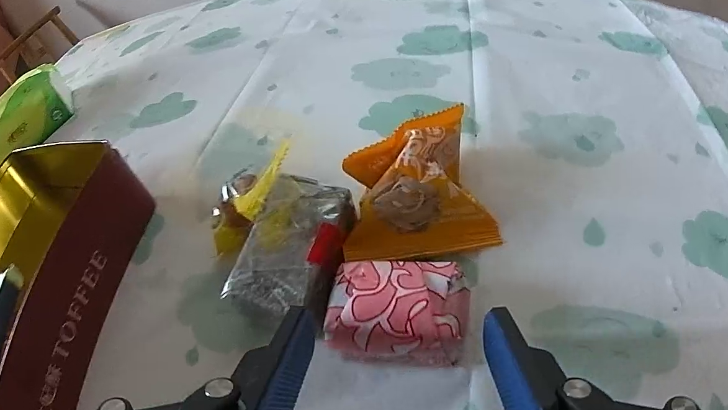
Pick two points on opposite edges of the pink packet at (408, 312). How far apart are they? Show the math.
True size: about 4.9 cm
Edges: (326, 308), (469, 315)
Apparent size = sqrt((469 - 326)^2 + (315 - 308)^2) = 143 px
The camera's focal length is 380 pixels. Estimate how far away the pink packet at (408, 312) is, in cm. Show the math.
Depth = focal length * true size / apparent size = 380 * 4.9 / 143 = 13.0 cm
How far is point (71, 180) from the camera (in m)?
0.205
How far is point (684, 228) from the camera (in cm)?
15.6
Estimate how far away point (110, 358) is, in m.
0.140
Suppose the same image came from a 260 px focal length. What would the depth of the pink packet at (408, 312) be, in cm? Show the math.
Depth = focal length * true size / apparent size = 260 * 4.9 / 143 = 8.9 cm
